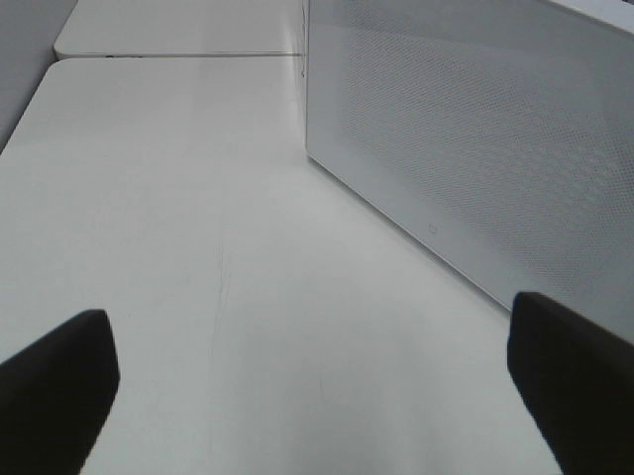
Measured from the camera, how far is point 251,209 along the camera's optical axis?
50.4 centimetres

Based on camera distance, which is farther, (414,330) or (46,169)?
(46,169)

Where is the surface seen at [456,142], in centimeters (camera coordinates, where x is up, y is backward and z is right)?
(5.5, -36.9, 10.6)

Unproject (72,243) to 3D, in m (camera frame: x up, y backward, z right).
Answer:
(-0.027, -0.471, -0.232)

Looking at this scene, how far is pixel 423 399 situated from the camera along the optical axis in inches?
14.83

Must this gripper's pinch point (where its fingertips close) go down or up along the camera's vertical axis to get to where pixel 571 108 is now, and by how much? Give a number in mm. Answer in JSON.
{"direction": "up", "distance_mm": 95}

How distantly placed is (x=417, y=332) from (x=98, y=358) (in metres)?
0.339

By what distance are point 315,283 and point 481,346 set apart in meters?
0.150

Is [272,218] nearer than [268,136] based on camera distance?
Yes

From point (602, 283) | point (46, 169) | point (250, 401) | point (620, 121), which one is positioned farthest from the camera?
point (46, 169)

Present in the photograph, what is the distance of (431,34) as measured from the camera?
13.31 inches

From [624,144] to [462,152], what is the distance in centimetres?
11.3

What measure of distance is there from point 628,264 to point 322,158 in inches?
11.82

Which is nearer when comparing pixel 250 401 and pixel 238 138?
pixel 250 401

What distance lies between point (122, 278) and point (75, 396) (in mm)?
366

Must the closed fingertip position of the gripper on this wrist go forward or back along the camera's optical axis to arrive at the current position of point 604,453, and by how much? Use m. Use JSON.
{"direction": "back", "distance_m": 0.033}

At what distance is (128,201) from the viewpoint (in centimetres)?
50.9

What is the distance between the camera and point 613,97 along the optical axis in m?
0.266

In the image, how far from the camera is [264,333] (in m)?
0.412

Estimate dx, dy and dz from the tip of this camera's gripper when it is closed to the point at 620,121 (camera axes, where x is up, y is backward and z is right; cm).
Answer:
(8.4, -14.9, 16.7)

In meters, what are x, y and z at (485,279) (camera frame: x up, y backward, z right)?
(-0.055, -0.422, 0.147)

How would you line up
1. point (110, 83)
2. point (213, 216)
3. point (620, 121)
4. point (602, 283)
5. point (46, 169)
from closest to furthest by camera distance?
point (620, 121) → point (602, 283) → point (213, 216) → point (46, 169) → point (110, 83)

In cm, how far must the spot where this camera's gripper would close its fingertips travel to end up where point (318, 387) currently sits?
28.0

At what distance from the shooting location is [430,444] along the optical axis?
0.355 m

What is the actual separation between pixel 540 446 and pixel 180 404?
0.265m

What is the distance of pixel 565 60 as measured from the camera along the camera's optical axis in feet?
0.910

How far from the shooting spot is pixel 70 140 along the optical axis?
572 millimetres
